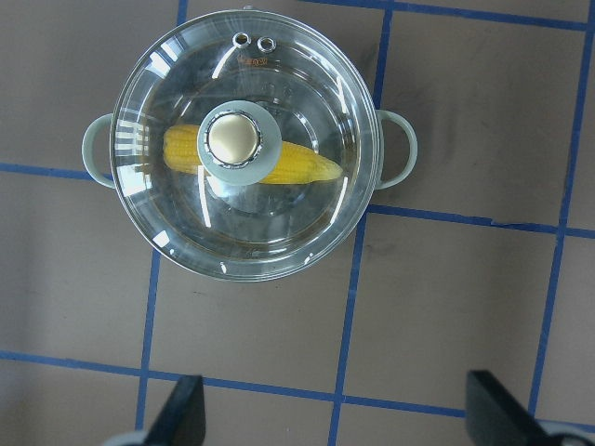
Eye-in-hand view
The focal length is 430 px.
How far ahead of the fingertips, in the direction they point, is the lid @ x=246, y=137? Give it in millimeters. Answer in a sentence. Projected onto the approach axis, the distance from the fingertips to the lid @ x=246, y=137 comes to 173 millimeters.
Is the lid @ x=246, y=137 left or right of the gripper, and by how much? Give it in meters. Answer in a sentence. The lateral shift required before the jaws line up with the lid @ x=246, y=137 is 0.05 meters left.
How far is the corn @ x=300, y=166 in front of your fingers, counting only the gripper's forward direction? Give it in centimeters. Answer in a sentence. Looking down the gripper's axis, the fingertips are behind the corn @ x=300, y=166 by 28 centimeters.
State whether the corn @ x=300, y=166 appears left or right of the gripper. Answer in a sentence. The lateral correction needed for the corn @ x=300, y=166 is to the left.
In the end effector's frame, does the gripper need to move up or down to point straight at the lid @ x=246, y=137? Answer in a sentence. For pointing at the lid @ x=246, y=137, the required vertical shift in the gripper's own frame is up.
